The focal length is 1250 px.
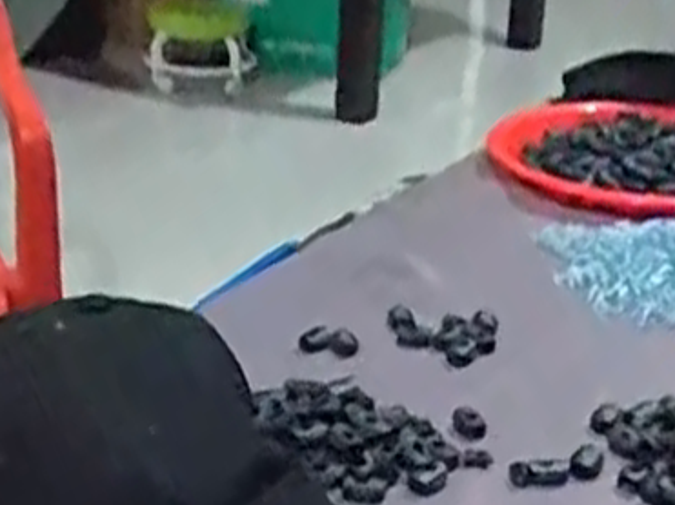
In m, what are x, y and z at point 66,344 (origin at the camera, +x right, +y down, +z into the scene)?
(-0.122, 0.041, 0.558)

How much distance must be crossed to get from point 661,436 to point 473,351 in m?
0.152

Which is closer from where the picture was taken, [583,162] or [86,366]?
[86,366]

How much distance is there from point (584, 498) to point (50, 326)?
28.9cm

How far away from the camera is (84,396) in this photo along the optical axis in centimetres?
57.1

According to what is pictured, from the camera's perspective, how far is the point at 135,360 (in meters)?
0.571

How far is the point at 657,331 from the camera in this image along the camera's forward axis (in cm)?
83.7

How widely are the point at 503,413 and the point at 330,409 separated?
0.102m

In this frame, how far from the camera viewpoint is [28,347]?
0.553m

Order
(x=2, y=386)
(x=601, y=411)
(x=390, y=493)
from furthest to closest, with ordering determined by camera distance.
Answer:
(x=601, y=411)
(x=390, y=493)
(x=2, y=386)

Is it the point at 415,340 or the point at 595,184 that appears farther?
the point at 595,184

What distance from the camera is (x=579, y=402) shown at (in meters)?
0.731

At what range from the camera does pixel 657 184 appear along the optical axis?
1.066 metres

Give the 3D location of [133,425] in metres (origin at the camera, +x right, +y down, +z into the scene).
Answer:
(-0.094, 0.080, 0.573)

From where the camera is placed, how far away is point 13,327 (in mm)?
556

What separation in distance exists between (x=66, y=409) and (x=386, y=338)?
0.295 meters

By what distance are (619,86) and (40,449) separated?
87.4 cm

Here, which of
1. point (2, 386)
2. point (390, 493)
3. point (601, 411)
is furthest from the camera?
point (601, 411)

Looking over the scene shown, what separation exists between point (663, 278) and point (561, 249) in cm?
10.1

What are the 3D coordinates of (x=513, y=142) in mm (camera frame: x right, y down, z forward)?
(162, -101, 1156)

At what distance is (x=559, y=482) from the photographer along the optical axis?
66.2 centimetres

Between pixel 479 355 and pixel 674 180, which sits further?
pixel 674 180

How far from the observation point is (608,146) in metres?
1.128
